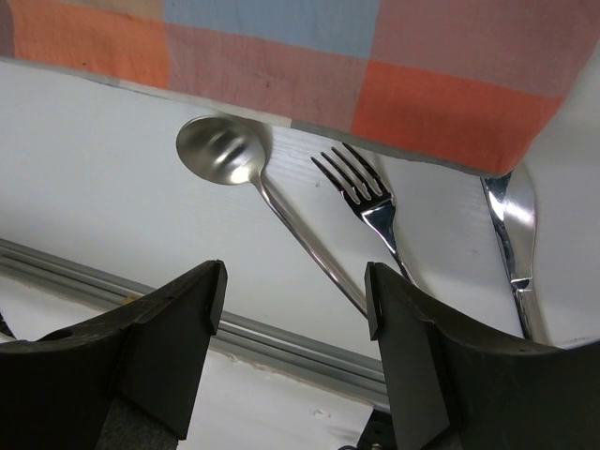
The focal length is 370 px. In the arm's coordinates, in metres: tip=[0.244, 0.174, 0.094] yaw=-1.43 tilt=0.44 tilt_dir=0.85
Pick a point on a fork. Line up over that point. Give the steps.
Fork: at (369, 199)
Spot straight below the gripper: (339, 187)
Gap right in the image ≈ 0.017 m
Gap up in the image ≈ -0.005 m
Image right, in the arm's axes = (cos(yaw), sin(yaw)) = (cos(-1.43), sin(-1.43)) = (0.140, -0.990)
Image up, in the arm's axes = (-sin(yaw), cos(yaw)) = (0.990, 0.140)
Move = gap right × image right + gap up × image up = 0.017 × (0.140, -0.990) + (-0.005) × (0.990, 0.140) = (-0.003, -0.018) m
Goal = tip + move = (0.244, 0.174) + (-0.003, -0.018) = (0.241, 0.156) m
Distance to move = √((-0.003)² + (-0.018)²) = 0.018 m
Lined up already (within 0.02 m)? 0.018 < 0.02, so yes
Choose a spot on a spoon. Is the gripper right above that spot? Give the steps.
Spoon: at (221, 150)
Spot straight below the gripper: (339, 187)
Gap right in the image ≈ -0.065 m
Gap up in the image ≈ 0.021 m
Image right, in the arm's axes = (cos(yaw), sin(yaw)) = (cos(-1.43), sin(-1.43)) = (0.140, -0.990)
Image up, in the arm's axes = (-sin(yaw), cos(yaw)) = (0.990, 0.140)
Move = gap right × image right + gap up × image up = -0.065 × (0.140, -0.990) + 0.021 × (0.990, 0.140) = (0.012, 0.067) m
Goal = tip + move = (0.244, 0.174) + (0.012, 0.067) = (0.256, 0.241) m
Distance to move = √(0.012² + 0.067²) = 0.068 m
Lined up (within 0.02 m)? 0.068 ≥ 0.02, so no
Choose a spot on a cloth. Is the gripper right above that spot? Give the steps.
Cloth: at (453, 82)
Spot straight below the gripper: (339, 187)
Gap right in the image ≈ 0.051 m
Gap up in the image ≈ 0.065 m
Image right, in the arm's axes = (cos(yaw), sin(yaw)) = (cos(-1.43), sin(-1.43)) = (0.140, -0.990)
Image up, in the arm's axes = (-sin(yaw), cos(yaw)) = (0.990, 0.140)
Move = gap right × image right + gap up × image up = 0.051 × (0.140, -0.990) + 0.065 × (0.990, 0.140) = (0.071, -0.041) m
Goal = tip + move = (0.244, 0.174) + (0.071, -0.041) = (0.315, 0.133) m
Distance to move = √(0.071² + (-0.041)²) = 0.082 m
Lined up (within 0.02 m)? 0.082 ≥ 0.02, so no
